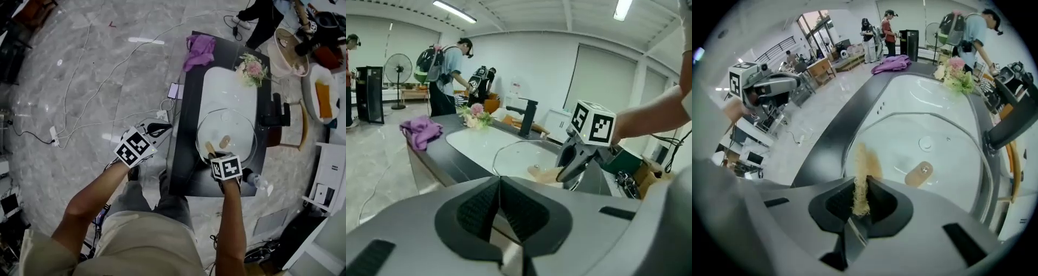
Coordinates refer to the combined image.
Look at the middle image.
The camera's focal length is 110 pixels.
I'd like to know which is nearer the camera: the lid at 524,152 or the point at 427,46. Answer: The lid at 524,152
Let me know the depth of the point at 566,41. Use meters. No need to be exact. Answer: 2.19 meters
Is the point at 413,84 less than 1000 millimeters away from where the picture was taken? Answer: No
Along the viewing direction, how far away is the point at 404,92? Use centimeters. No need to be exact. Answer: 204 centimeters
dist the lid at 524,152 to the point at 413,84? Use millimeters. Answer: 4399 millimeters
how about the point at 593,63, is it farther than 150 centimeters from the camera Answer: Yes
